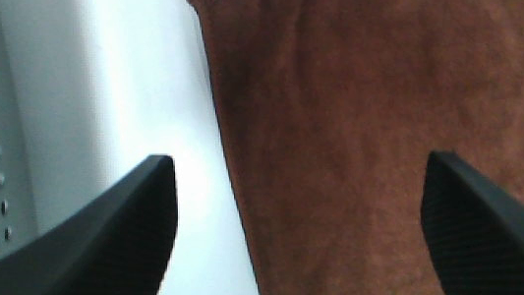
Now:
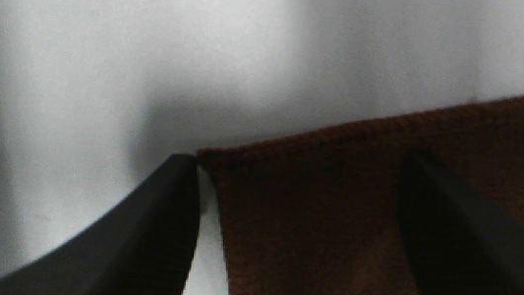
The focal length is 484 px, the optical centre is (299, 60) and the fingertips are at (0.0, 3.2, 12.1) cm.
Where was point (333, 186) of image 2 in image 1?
[262, 12]
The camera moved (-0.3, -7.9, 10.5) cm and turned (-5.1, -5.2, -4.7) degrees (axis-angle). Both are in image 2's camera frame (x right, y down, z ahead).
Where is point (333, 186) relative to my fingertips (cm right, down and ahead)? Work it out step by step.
Match in image 1: (262, 12)
Lens distortion: small
With the camera's turn undone = (262, 12) rotated by (5.1, 5.2, 4.7) degrees = (312, -33)
Disparity in y = -33 - 186 = -219 px
Pixels from centre = -33 - 60 = -93 px
Depth = (focal length * move down - pixels from centre * move ahead) / disparity = (484 * (-7.9) - (-93) * 10.5) / (-219) = (-3823.6 - (-976.5)) / (-219) = -2847.1 / (-219) = 13.0 cm
Right of the camera = (x - centre x) * depth / focal length = (333 - 299) * 13.0 / 484 = 0.9 cm
Down from the camera = (y - centre y) * depth / focal length = (186 - 60) * 13.0 / 484 = 3.4 cm
From the fingertips = (right, down, depth) - fingertips = (0.9, 3.4, 13.0) - (0.0, 3.2, 12.1) = (0.9, 0.2, 0.9) cm
Between the fingers? maybe
